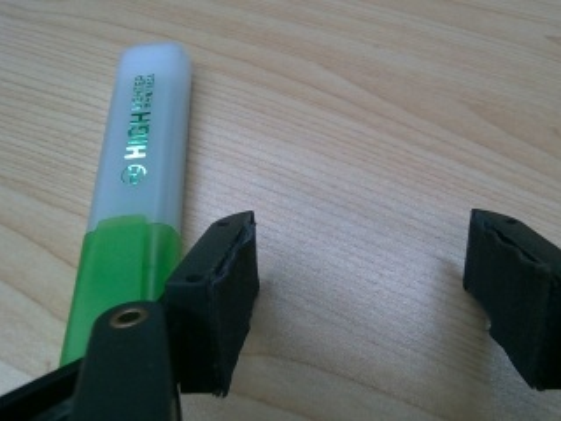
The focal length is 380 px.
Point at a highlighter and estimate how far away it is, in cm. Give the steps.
Pixel: (128, 258)
Opposite edges: (93, 198), (179, 215)
Span in the image = √((179 − 93)² + (215 − 198)²) = 88 px
Physical span ≈ 2.4 cm
Depth = focal length × physical span ÷ span in the image = 380 × 2.4 ÷ 88 = 10.4 cm
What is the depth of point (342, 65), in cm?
15.6
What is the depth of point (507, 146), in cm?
13.3
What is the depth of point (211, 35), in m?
0.17
